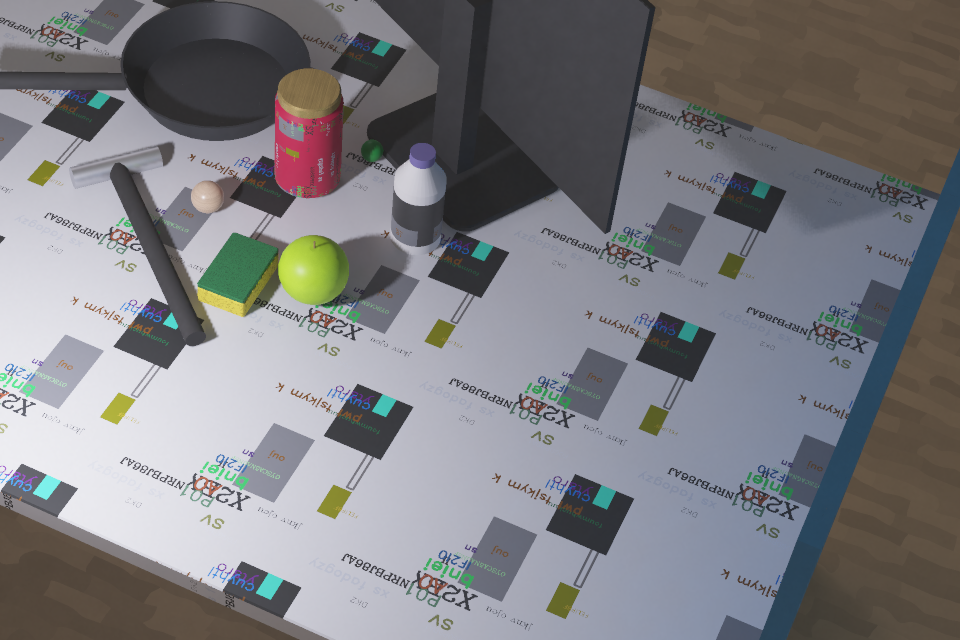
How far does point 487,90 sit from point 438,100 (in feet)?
0.268

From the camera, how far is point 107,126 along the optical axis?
2.380 metres

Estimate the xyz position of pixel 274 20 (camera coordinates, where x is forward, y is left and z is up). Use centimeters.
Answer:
(247.4, 26.9, 39.2)

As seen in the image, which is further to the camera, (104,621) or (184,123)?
(104,621)

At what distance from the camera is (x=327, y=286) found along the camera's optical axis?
2172 millimetres

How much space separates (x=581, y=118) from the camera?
2.118m

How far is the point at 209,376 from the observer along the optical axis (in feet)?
7.008

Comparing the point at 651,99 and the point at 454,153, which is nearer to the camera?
the point at 454,153

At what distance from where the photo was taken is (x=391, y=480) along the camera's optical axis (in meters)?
2.064

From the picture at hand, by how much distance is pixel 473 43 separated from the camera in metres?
2.202

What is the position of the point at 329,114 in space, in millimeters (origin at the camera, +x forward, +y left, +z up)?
(2234, 178, 243)

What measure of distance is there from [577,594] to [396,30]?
2.959 feet

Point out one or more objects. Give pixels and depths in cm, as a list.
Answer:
- pan (196, 69): 245.6 cm
- ball (372, 150): 235.8 cm

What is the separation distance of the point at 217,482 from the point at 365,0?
2.699 ft

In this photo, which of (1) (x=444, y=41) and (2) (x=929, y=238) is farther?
(1) (x=444, y=41)

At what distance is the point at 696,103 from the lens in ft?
12.382

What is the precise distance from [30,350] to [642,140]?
826 millimetres

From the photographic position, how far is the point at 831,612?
9.911 feet
